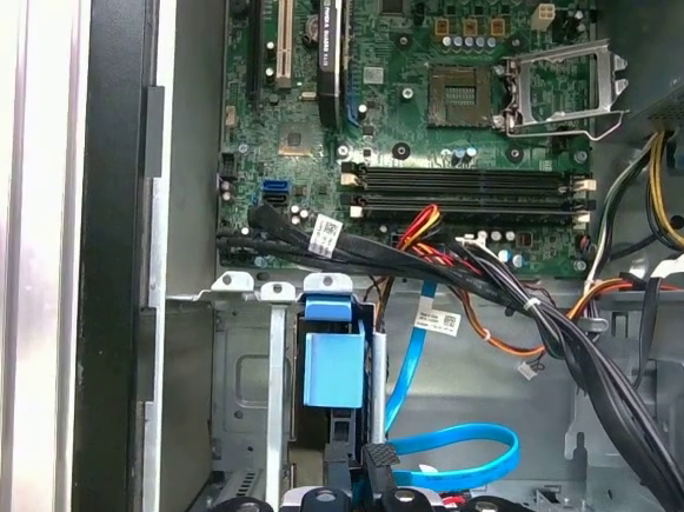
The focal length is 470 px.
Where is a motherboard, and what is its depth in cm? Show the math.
Location: (458, 117)
Edge pixels: (221, 137), (588, 137)
Span in the image = 588 - 221 = 367 px
Real span ≈ 24.1 cm
Distance from the camera = focal length · real span / span in the image = 470 · 24.1 / 367 = 30.9 cm
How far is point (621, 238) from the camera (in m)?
0.312
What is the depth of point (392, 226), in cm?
30.5
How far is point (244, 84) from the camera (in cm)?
31.3
